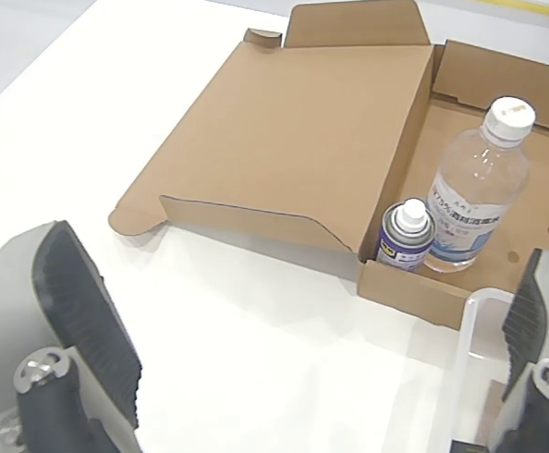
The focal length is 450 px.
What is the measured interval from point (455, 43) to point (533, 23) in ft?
6.177

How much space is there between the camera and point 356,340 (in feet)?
1.294

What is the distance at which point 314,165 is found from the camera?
0.441 m

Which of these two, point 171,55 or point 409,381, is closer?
point 409,381

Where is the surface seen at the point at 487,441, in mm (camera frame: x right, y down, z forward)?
(172, 174, 342)

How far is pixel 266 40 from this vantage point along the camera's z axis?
1.987 ft

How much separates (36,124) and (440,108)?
0.507 m

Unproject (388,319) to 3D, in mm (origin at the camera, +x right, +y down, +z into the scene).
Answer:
(105, 86, 402)

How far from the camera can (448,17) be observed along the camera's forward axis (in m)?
1.978

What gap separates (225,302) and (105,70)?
39.0cm

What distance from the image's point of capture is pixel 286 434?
35.7 centimetres

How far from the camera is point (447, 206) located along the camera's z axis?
0.343 metres

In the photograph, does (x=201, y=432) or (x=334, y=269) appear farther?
(x=334, y=269)

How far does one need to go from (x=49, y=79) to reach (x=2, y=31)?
6.095 ft

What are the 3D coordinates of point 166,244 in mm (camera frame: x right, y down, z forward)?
(-109, 19, 460)

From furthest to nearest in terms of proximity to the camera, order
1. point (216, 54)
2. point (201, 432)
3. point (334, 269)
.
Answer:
point (216, 54) → point (334, 269) → point (201, 432)

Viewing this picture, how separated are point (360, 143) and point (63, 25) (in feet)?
6.934

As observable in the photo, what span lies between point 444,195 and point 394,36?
0.278 m

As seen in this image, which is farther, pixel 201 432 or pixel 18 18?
pixel 18 18

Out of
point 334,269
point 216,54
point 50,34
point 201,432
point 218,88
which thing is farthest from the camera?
point 50,34

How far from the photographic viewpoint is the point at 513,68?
48.9cm

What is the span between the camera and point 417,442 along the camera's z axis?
13.66 inches

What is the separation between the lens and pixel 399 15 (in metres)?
0.510
